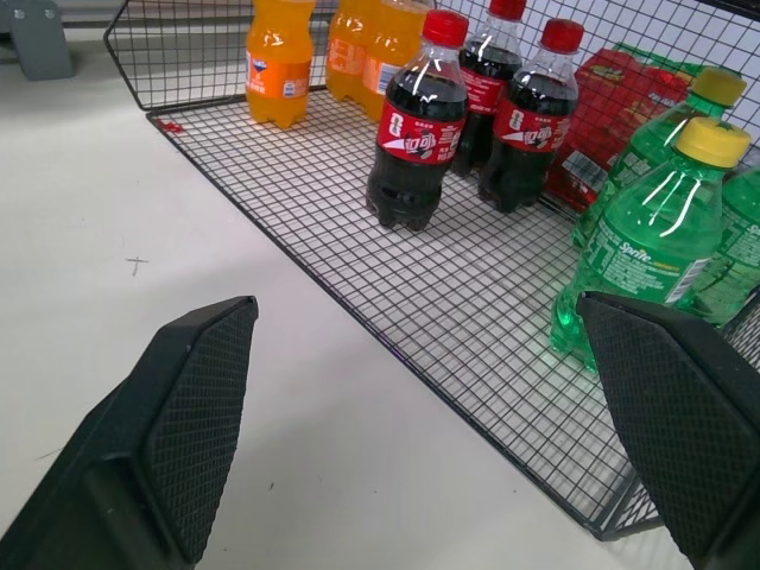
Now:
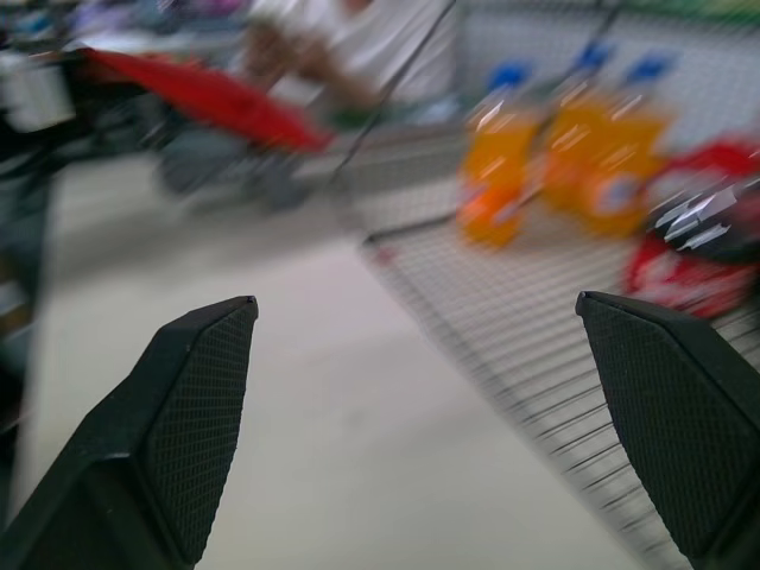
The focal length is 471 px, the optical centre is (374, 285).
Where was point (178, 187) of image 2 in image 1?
out of view
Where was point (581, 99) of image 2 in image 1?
out of view
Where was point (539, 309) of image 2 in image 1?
[320, 178]
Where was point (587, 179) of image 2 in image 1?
[367, 67]
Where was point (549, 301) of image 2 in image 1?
[329, 171]
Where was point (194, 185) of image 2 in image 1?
out of view
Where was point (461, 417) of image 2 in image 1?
[239, 259]
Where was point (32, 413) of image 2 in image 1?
out of view
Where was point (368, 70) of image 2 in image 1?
out of view
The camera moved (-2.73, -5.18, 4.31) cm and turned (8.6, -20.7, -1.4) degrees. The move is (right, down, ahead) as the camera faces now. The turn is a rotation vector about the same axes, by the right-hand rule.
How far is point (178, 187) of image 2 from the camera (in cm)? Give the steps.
In image 1: out of view, so can't triangulate
Depth by eye ~ 44.9 cm
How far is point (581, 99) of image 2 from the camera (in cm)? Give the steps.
In image 1: out of view, so can't triangulate
Depth by eye ~ 43.9 cm
